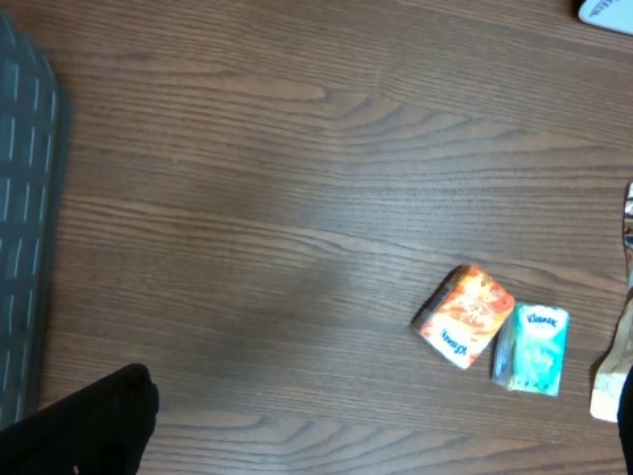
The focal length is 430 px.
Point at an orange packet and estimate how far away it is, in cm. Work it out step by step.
Position in the image: (464, 314)
Edges: (437, 348), (493, 280)
Span in the image = sqrt((493 - 437)**2 + (348 - 280)**2) = 88 px
Actual span ~ 7.3 cm
Depth = focal length * actual span / span in the image = 430 * 7.3 / 88 = 35.7 cm
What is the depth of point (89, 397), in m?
0.076
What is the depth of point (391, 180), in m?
0.377
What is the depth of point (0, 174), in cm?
25.8
